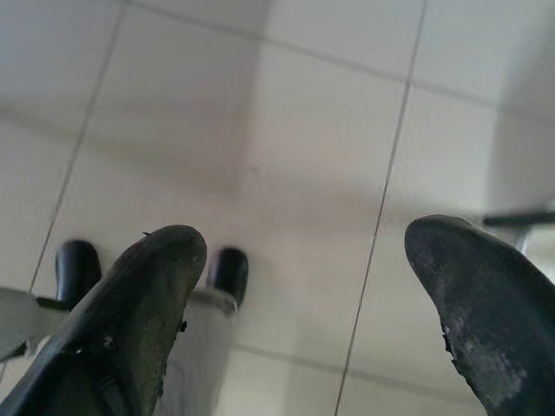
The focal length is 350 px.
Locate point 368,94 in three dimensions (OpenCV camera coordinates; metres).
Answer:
(0.173, -0.209, 0.668)

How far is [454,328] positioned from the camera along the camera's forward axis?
0.256ft

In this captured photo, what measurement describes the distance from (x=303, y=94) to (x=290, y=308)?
394 millimetres

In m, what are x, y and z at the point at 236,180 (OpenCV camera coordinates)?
(-0.075, -0.041, 0.637)

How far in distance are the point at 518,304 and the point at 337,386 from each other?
64.3cm

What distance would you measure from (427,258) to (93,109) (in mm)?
693

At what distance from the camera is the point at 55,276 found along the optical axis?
0.601 m

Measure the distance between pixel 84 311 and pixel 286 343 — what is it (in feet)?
1.995

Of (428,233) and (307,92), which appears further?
(307,92)

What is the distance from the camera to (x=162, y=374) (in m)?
0.081

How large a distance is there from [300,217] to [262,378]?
0.293 m

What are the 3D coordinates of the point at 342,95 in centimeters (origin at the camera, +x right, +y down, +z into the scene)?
(12.4, -20.4, 66.3)

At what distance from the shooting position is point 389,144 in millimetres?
658

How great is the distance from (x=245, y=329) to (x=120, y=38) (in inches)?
23.21

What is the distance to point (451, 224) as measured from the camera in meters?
0.087

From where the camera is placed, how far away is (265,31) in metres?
0.672

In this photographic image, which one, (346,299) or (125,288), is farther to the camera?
(346,299)

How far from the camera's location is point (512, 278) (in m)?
0.065

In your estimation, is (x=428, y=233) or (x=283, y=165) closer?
(x=428, y=233)

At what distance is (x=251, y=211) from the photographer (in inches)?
24.93

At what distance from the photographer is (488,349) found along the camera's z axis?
0.068 metres
